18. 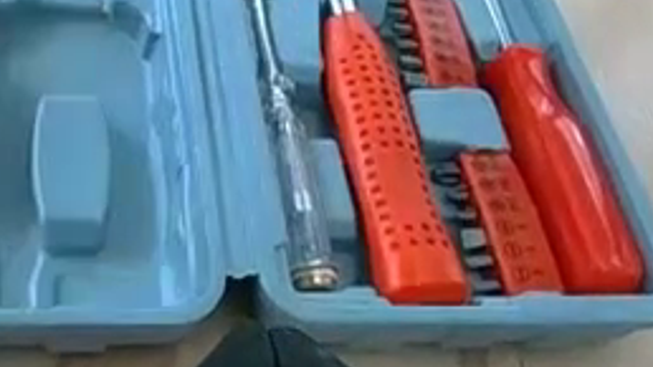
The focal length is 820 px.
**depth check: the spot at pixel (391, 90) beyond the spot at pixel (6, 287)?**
Yes

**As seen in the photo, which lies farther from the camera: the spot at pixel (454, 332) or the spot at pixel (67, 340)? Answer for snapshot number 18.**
The spot at pixel (454, 332)

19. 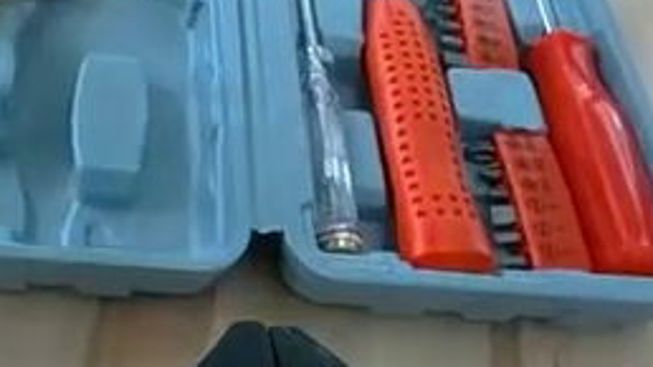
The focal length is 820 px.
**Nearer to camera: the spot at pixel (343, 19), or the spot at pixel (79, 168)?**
The spot at pixel (79, 168)

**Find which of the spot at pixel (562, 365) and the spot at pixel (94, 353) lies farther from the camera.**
The spot at pixel (562, 365)

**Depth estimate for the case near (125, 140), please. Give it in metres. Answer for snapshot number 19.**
Roughly 0.212 m

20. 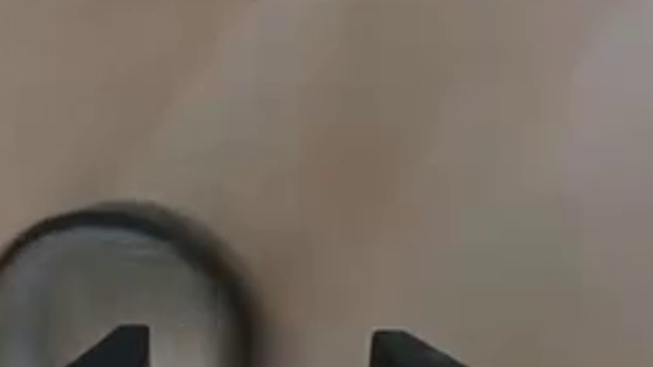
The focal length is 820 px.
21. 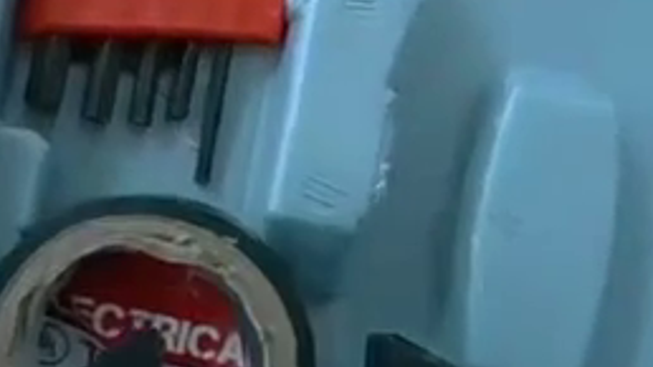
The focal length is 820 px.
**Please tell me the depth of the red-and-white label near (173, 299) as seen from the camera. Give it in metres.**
Roughly 0.100 m

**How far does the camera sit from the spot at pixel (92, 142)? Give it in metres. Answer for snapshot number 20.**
Roughly 0.118 m

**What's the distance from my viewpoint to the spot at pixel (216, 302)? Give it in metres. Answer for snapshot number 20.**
Roughly 0.120 m

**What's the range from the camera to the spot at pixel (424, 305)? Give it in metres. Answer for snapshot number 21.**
Roughly 0.125 m

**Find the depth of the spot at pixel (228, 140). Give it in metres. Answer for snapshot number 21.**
Roughly 0.112 m

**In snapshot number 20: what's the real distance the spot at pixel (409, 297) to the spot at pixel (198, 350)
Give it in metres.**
Roughly 0.032 m

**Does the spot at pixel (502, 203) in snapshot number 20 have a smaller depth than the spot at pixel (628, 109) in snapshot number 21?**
Yes

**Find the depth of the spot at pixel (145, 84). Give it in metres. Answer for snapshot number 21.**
Roughly 0.108 m

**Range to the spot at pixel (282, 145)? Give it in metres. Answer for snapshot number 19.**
Roughly 0.221 m

